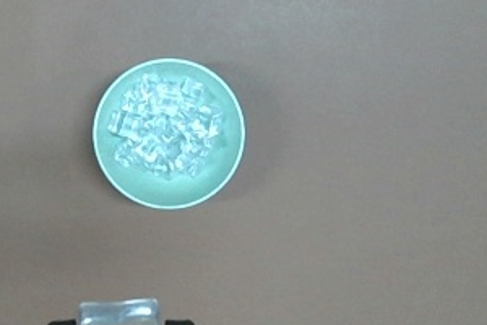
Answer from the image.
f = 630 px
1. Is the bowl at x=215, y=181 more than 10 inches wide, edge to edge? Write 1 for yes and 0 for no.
0
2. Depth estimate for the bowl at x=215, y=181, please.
About 22.6 inches from the camera.
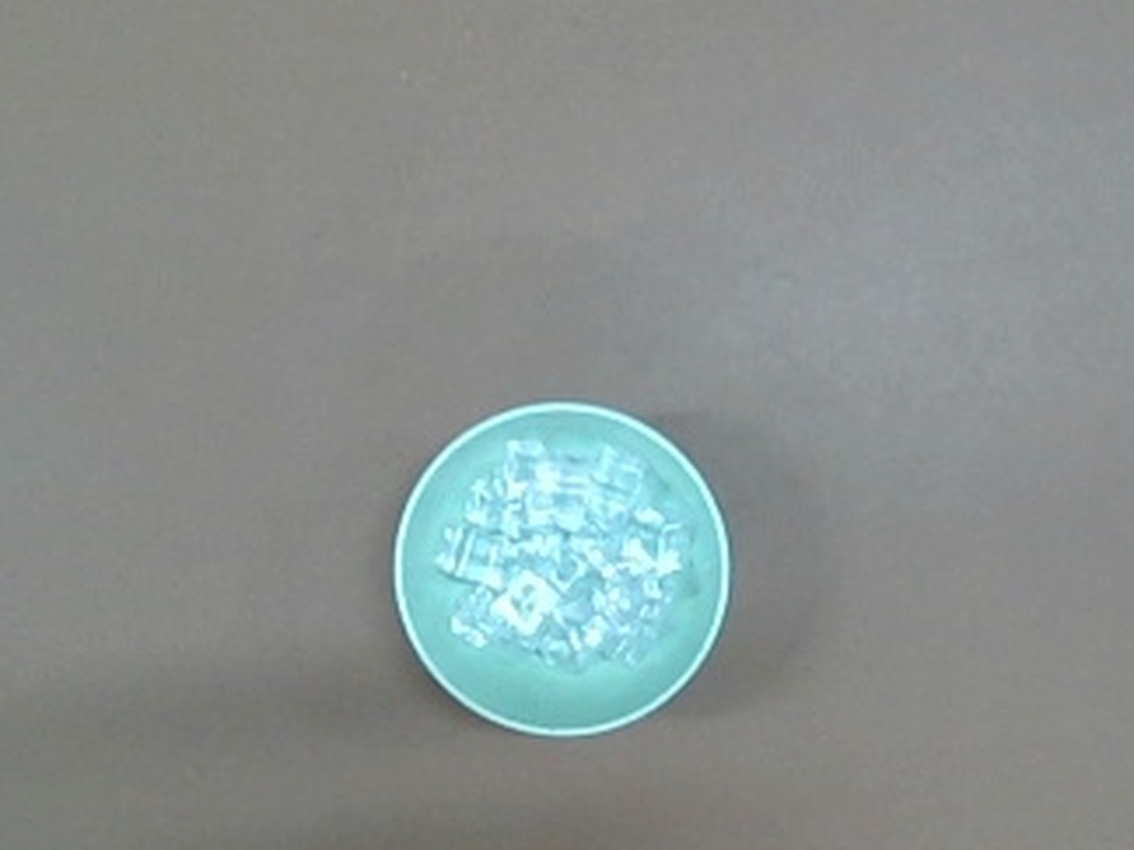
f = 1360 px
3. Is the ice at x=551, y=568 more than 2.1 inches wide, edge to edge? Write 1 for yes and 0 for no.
1
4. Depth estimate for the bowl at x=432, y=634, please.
About 22.0 inches from the camera.
